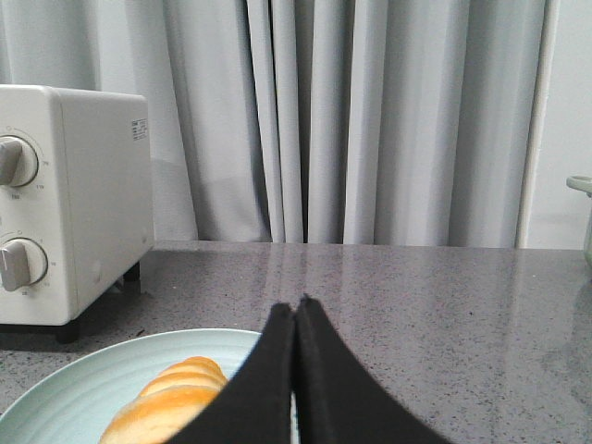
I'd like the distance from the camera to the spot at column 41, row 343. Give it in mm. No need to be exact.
It's roughly 377 millimetres from the lens.
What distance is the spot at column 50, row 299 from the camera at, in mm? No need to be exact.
Close to 346 millimetres.
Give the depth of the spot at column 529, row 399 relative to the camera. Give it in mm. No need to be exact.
About 317 millimetres.
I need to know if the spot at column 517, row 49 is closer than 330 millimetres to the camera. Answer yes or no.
no
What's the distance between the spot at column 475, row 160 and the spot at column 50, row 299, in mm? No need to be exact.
About 589 millimetres, straight-line.
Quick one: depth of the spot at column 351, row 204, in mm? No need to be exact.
Looks like 692 millimetres.
